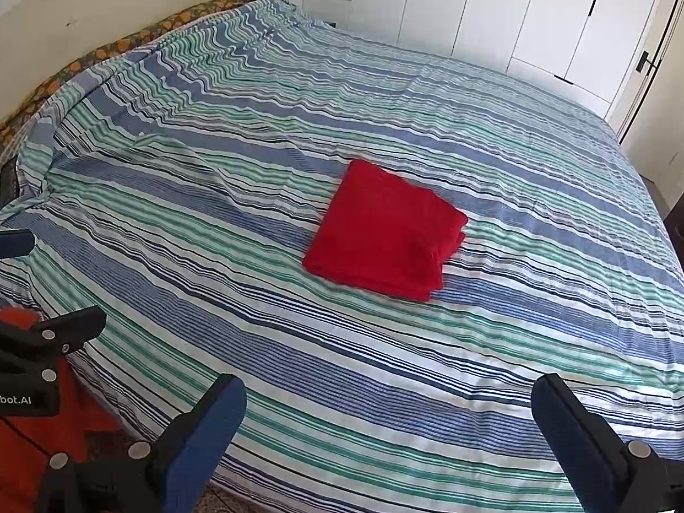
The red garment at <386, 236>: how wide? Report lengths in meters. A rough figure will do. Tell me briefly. Looks like 0.19 m.
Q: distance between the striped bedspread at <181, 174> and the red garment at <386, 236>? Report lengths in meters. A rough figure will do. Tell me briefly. About 0.41 m.
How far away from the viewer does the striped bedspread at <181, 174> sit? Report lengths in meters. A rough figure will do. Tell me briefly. Maybe 0.53 m.
